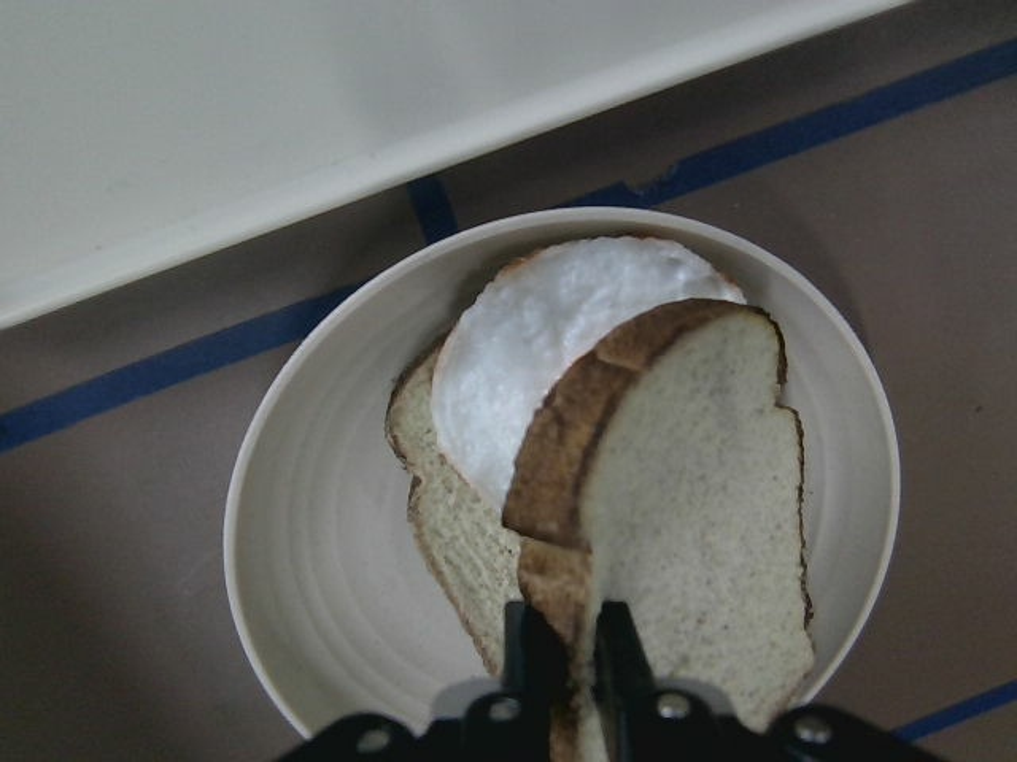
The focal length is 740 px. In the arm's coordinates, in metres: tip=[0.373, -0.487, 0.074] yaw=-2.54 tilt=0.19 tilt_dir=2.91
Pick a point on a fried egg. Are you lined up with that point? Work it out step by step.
Fried egg: at (556, 334)
Where the gripper would land: (566, 646)
Error right in the picture: about 0.008 m
Error up in the picture: about 0.060 m
Picture right, in the arm's axes = (cos(yaw), sin(yaw)) = (cos(-2.54), sin(-2.54)) = (-0.824, -0.566)
Picture up, in the arm's axes = (-sin(yaw), cos(yaw)) = (0.566, -0.824)
Move = error right * picture right + error up * picture up = 0.008 * (-0.824, -0.566) + 0.060 * (0.566, -0.824) = (0.027, -0.054) m
Goal = tip + move = (0.373, -0.487) + (0.027, -0.054) = (0.400, -0.541) m
Length of the move = sqrt(0.027^2 + (-0.054)^2) = 0.060 m
Lined up (within 0.02 m)? 0.060 >= 0.02, so no
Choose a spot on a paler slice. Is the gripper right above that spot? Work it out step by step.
Paler slice: at (453, 540)
Where the gripper would land: (566, 646)
Error right in the picture: about -0.021 m
Error up in the picture: about -0.001 m
Picture right, in the arm's axes = (cos(yaw), sin(yaw)) = (cos(-2.54), sin(-2.54)) = (-0.824, -0.566)
Picture up, in the arm's axes = (-sin(yaw), cos(yaw)) = (0.566, -0.824)
Move = error right * picture right + error up * picture up = -0.021 * (-0.824, -0.566) + (-0.001) * (0.566, -0.824) = (0.017, 0.013) m
Goal = tip + move = (0.373, -0.487) + (0.017, 0.013) = (0.390, -0.474) m
Length of the move = sqrt(0.017^2 + 0.013^2) = 0.021 m
Lined up (within 0.02 m)? 0.021 >= 0.02, so no
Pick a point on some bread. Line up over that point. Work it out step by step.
Bread: at (701, 478)
Where the gripper would land: (566, 646)
Error right in the picture: about 0.035 m
Error up in the picture: about 0.031 m
Picture right, in the arm's axes = (cos(yaw), sin(yaw)) = (cos(-2.54), sin(-2.54)) = (-0.824, -0.566)
Picture up, in the arm's axes = (-sin(yaw), cos(yaw)) = (0.566, -0.824)
Move = error right * picture right + error up * picture up = 0.035 * (-0.824, -0.566) + 0.031 * (0.566, -0.824) = (-0.011, -0.045) m
Goal = tip + move = (0.373, -0.487) + (-0.011, -0.045) = (0.362, -0.532) m
Length of the move = sqrt((-0.011)^2 + (-0.045)^2) = 0.046 m
Lined up before the move (within 0.02 m)? 0.046 >= 0.02, so no
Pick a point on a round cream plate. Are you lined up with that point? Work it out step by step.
Round cream plate: at (270, 524)
Where the gripper would land: (566, 646)
Error right in the picture: about -0.073 m
Error up in the picture: about 0.007 m
Picture right, in the arm's axes = (cos(yaw), sin(yaw)) = (cos(-2.54), sin(-2.54)) = (-0.824, -0.566)
Picture up, in the arm's axes = (-sin(yaw), cos(yaw)) = (0.566, -0.824)
Move = error right * picture right + error up * picture up = -0.073 * (-0.824, -0.566) + 0.007 * (0.566, -0.824) = (0.064, 0.036) m
Goal = tip + move = (0.373, -0.487) + (0.064, 0.036) = (0.437, -0.451) m
Length of the move = sqrt(0.064^2 + 0.036^2) = 0.073 m
Lined up (within 0.02 m)? 0.073 >= 0.02, so no
